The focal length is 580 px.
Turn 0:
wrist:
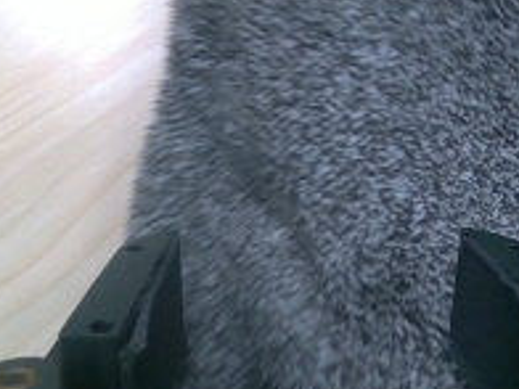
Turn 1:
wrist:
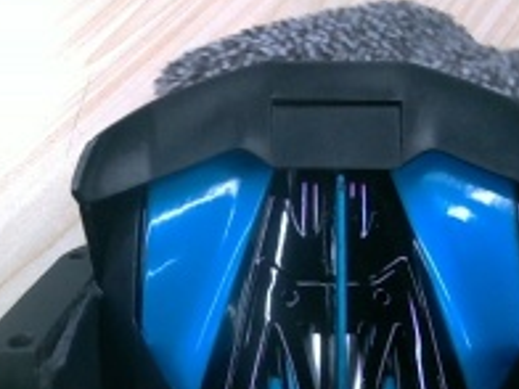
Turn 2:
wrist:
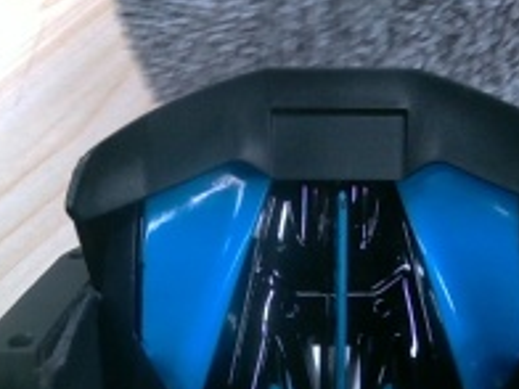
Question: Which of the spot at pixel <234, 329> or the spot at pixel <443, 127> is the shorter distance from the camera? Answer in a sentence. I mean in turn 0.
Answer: Of the spot at pixel <234, 329> and the spot at pixel <443, 127>, nearest the camera position is the spot at pixel <234, 329>.

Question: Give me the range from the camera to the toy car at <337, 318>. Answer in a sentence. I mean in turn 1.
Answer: Along the camera's viewing axis, the toy car at <337, 318> is 2.9 inches out.

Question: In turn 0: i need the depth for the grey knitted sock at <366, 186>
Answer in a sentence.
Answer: Looking through the camera, the grey knitted sock at <366, 186> is about 4.4 inches away.

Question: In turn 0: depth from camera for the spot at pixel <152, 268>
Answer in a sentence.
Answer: The camera is separated from the spot at pixel <152, 268> by 3.3 inches.

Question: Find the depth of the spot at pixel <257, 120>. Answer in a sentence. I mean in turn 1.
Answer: Seen from the camera, the spot at pixel <257, 120> lies at a depth of 2.9 inches.

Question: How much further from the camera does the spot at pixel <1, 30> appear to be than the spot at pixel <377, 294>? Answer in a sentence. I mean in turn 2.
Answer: The depth of the spot at pixel <1, 30> exceeds that of the spot at pixel <377, 294> by 6.9 inches.

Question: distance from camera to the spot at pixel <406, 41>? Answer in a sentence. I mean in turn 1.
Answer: Relative to the camera, the spot at pixel <406, 41> sits at a depth of 4.4 inches.

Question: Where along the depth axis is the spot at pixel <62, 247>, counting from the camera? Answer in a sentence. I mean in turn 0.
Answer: The spot at pixel <62, 247> sits 5.8 inches from the camera.

